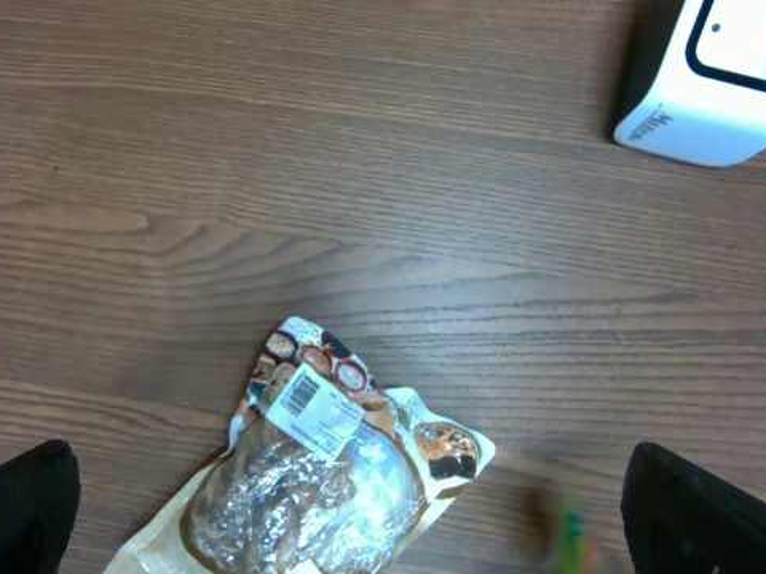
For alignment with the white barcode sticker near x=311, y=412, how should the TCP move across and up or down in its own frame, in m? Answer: Left 0.020 m / down 0.128 m
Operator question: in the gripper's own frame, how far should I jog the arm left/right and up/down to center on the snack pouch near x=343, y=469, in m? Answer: Left 0.001 m / down 0.155 m
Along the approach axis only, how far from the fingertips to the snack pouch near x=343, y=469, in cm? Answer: 15.4 cm
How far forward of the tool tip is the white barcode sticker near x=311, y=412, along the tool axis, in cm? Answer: 17.2 cm
